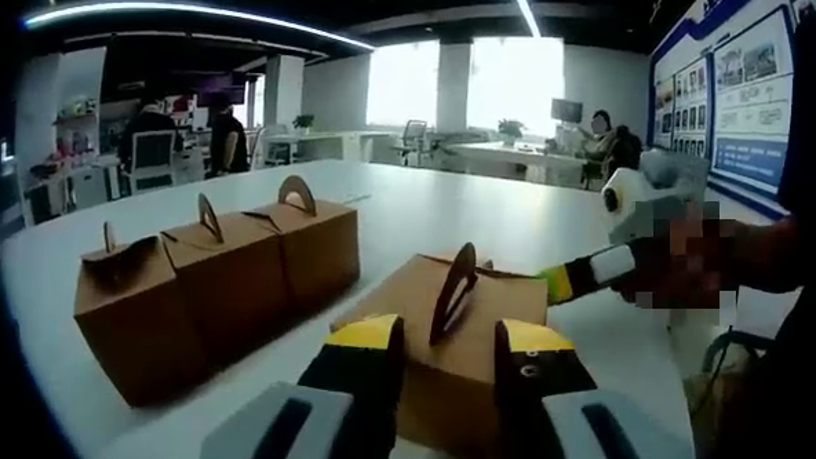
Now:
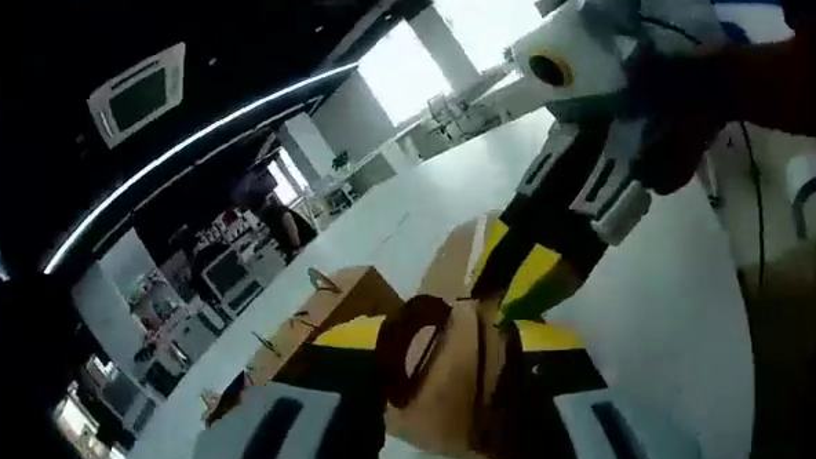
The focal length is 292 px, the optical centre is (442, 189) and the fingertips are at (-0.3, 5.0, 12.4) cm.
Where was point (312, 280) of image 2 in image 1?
[281, 191]
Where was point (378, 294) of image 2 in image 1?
[341, 238]
